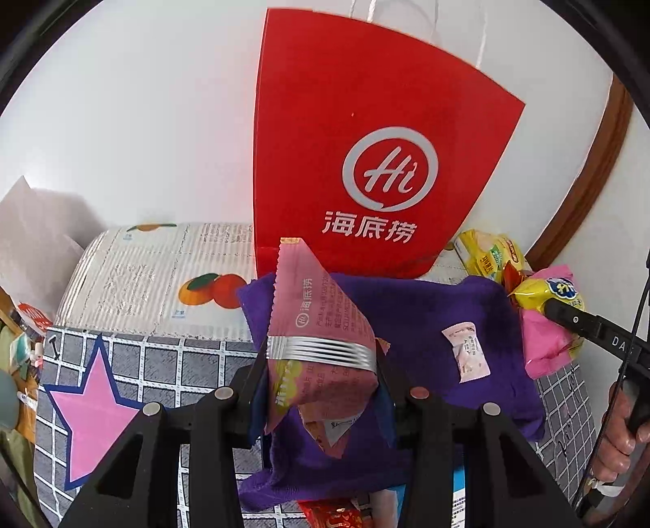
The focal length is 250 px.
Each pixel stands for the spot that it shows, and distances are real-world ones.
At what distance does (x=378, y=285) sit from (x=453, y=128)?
177mm

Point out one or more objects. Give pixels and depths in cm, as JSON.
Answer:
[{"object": "pink packet", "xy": [321, 337], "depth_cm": 8.8}, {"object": "red bag", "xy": [366, 154], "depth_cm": 17.4}]

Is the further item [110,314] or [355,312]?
[110,314]

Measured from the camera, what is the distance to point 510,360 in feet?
0.824

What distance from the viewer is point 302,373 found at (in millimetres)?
82

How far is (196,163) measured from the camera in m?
0.263

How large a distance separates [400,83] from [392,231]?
14.8 cm

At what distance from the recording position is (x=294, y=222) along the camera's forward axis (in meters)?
0.229

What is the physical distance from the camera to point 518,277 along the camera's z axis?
0.978 ft

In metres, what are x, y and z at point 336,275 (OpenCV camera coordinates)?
(0.017, -0.006, 0.261)

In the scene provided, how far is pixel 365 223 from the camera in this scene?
23.3cm

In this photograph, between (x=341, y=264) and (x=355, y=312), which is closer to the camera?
(x=355, y=312)

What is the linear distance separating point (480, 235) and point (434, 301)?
0.179m

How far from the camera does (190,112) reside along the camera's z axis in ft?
0.689

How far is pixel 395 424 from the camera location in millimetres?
67

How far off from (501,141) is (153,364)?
391mm

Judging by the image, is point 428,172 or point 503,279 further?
point 503,279

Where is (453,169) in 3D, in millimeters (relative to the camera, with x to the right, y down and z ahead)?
(119, -101, 184)
